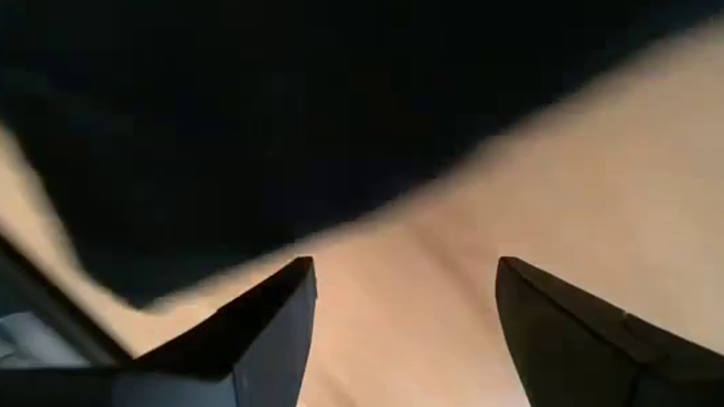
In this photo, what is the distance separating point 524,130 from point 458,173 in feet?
0.088

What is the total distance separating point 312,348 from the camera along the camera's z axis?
0.709 ft

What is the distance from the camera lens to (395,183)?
0.163 meters

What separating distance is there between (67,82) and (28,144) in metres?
0.040

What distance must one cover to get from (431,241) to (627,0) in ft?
0.331

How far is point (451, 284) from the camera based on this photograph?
0.596 ft

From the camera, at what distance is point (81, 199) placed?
0.195 m

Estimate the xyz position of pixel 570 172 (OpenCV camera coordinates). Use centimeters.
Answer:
(7.2, -1.1, 15.0)

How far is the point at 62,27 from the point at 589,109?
185 mm

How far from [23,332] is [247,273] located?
0.410ft

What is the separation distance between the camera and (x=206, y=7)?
0.472ft

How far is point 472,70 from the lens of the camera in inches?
5.45

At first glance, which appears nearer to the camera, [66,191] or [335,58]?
[335,58]

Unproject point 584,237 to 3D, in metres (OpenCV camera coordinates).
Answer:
(0.083, 0.013, 0.161)

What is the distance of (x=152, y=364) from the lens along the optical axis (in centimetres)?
5.7

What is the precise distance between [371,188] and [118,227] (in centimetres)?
12.0

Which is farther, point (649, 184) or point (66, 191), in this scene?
point (66, 191)

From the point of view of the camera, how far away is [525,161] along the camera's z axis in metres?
0.150

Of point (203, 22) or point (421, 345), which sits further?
point (421, 345)

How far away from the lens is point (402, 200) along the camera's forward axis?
16.6cm

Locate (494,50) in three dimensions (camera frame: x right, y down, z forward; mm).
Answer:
(41, -48, 134)
